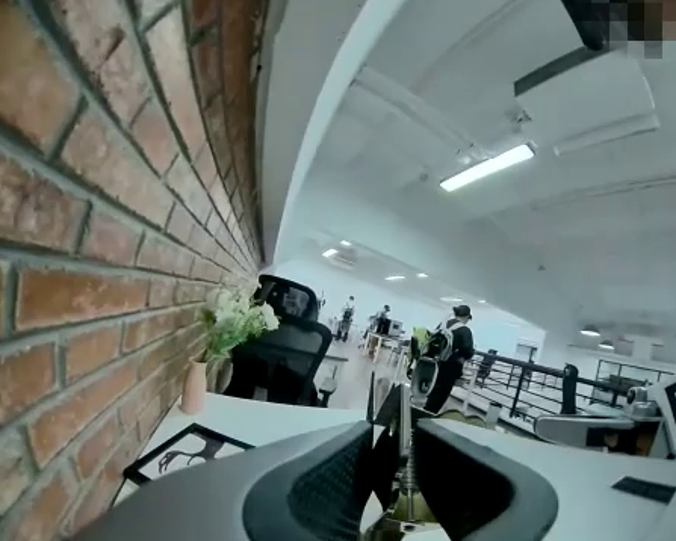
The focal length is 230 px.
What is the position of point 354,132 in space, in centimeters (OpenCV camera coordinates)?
(12.8, -150.9, 237.8)

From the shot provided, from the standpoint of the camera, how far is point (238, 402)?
0.564 metres

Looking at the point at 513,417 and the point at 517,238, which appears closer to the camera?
the point at 513,417

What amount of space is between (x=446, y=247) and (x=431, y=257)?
13.78 inches

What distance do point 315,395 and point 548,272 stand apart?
4756 millimetres

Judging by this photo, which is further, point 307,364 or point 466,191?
point 466,191

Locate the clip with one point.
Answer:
[393, 540]

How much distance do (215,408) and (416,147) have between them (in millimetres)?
2718

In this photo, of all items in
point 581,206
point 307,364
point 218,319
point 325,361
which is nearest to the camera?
point 218,319

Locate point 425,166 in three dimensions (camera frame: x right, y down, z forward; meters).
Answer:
(0.990, -1.276, 2.545)

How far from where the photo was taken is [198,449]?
1.063 ft

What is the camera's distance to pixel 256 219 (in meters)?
1.209

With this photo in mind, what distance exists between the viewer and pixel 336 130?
2429 millimetres

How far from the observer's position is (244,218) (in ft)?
2.972

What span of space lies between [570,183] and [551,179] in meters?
0.244

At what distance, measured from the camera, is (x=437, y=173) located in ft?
8.461

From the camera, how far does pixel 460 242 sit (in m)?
3.464

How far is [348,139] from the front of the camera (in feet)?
8.296
